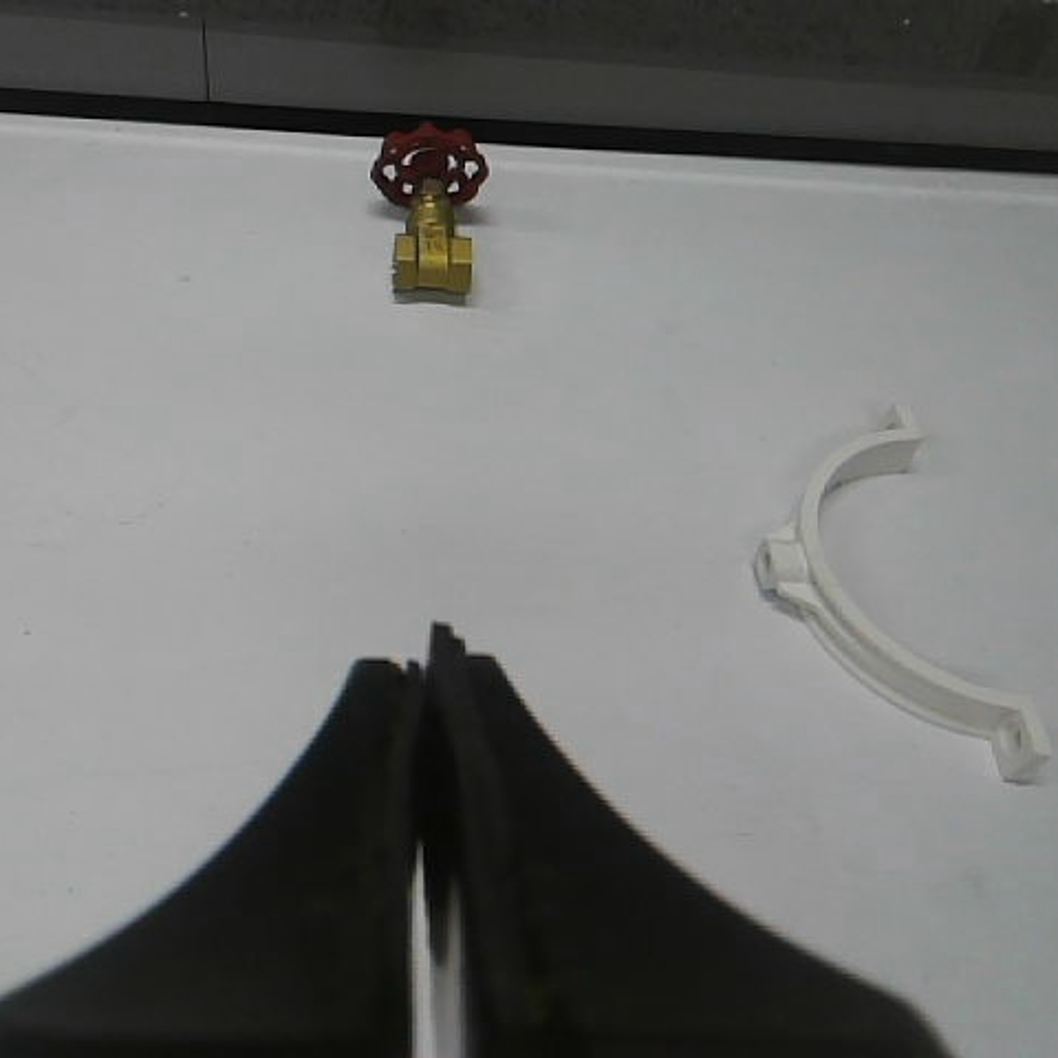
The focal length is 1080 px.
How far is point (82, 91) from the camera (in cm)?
54.0
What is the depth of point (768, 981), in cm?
6.4
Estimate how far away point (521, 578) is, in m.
0.38
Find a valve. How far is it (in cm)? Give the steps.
Location: (430, 170)
Opposite edges: (411, 290), (436, 128)
Apparent size = √((436 − 411)² + (290 − 128)²) = 164 px
Actual size ≈ 7.4 cm
Depth = focal length × actual size / apparent size = 1080 × 7.4 / 164 = 48.7 cm
